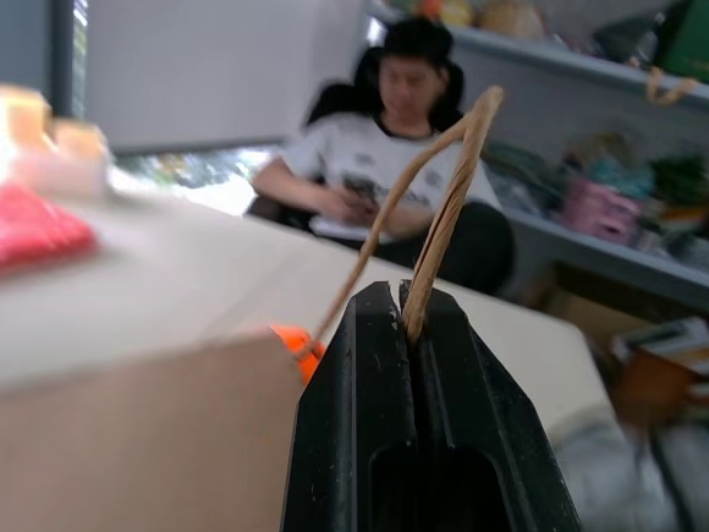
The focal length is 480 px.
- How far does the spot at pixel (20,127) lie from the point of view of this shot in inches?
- That's 23.2 inches.
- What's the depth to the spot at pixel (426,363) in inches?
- About 2.6 inches.
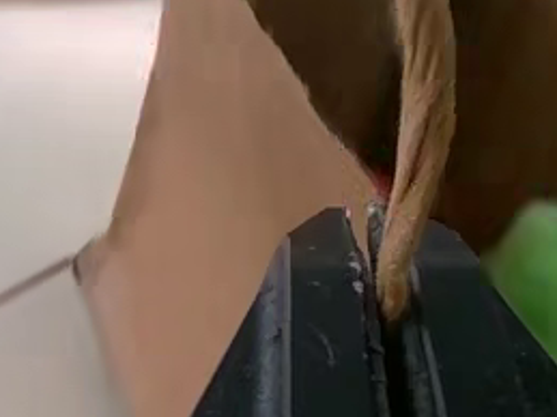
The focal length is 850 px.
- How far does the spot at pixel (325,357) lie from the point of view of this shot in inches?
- That's 2.6 inches.
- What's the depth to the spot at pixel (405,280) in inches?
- About 2.9 inches.
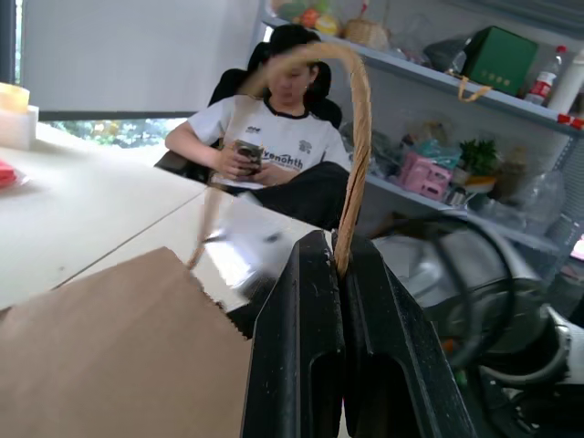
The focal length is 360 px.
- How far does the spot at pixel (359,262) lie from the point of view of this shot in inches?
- That's 2.9 inches.
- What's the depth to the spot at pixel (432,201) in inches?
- About 56.1 inches.
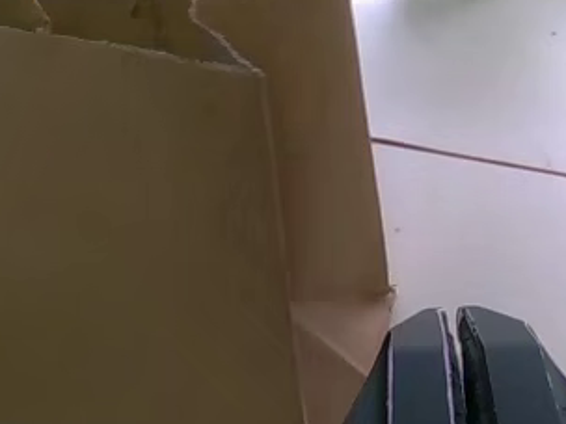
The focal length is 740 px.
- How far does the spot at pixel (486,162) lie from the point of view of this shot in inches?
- That's 13.7 inches.
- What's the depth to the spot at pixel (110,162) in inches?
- About 7.4 inches.
